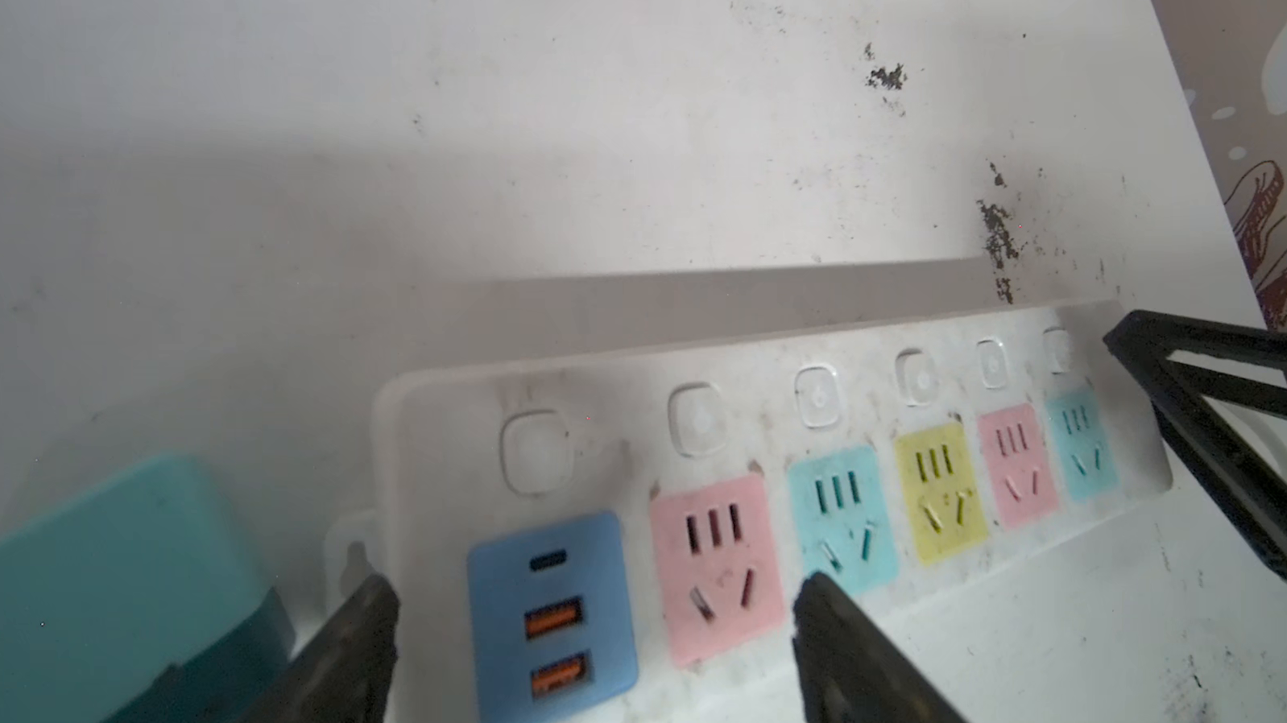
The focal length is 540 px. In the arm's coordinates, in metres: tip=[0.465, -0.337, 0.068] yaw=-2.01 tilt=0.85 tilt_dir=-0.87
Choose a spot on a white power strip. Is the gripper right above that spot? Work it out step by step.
White power strip: at (717, 444)
Spot straight below the gripper: (565, 591)
Error right in the image ~ 0.038 m
Error up in the image ~ 0.025 m
Image right, in the arm's axes = (cos(yaw), sin(yaw)) = (cos(-2.01), sin(-2.01)) = (-0.425, -0.905)
Image up, in the arm's axes = (-sin(yaw), cos(yaw)) = (0.905, -0.425)
Move = error right * image right + error up * image up = 0.038 * (-0.425, -0.905) + 0.025 * (0.905, -0.425) = (0.006, -0.045) m
Target = tip + move = (0.465, -0.337) + (0.006, -0.045) = (0.471, -0.382) m
Length of the move = sqrt(0.006**2 + (-0.045)**2) = 0.045 m
Lined up (within 0.02 m)? 0.045 >= 0.02, so no
